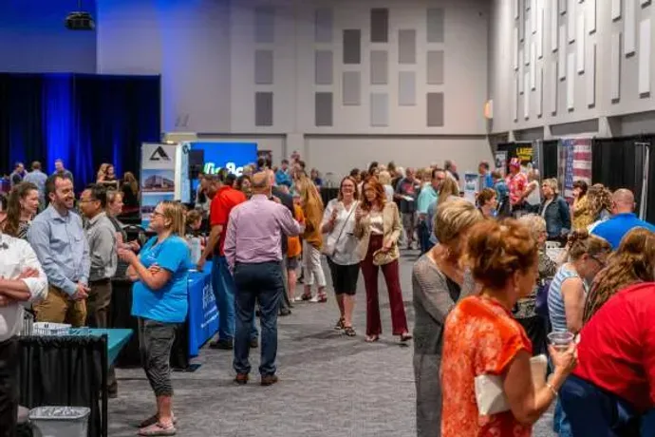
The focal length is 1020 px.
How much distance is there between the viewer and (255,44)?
2572 cm

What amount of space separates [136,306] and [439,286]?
8.33 ft

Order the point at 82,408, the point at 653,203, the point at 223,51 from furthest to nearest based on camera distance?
1. the point at 223,51
2. the point at 653,203
3. the point at 82,408

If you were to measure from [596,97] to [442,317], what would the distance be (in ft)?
37.8

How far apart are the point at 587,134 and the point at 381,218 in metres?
7.07

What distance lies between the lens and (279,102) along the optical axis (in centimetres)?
2577

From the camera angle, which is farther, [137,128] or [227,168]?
[137,128]

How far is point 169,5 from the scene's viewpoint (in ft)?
84.3

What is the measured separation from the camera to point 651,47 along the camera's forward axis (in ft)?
38.4

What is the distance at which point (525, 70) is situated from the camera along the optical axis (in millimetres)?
21062

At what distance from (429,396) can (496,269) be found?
1342 mm

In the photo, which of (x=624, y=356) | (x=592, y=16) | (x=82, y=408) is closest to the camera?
(x=624, y=356)

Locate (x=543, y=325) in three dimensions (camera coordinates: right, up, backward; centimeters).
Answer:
(128, -63, -603)

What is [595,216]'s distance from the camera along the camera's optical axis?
8961 millimetres

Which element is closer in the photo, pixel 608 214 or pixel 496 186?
pixel 608 214

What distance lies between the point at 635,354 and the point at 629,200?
14.3 feet

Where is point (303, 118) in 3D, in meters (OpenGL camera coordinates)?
(-0.62, 2.55, -25.88)

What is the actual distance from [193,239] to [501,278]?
6.62 m

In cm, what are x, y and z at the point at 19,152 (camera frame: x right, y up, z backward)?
(-826, 177, -2730)

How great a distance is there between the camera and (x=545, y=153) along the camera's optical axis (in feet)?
58.0

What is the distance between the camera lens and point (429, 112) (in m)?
25.9

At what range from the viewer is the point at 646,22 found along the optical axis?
468 inches

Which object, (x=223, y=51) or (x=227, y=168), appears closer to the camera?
(x=227, y=168)
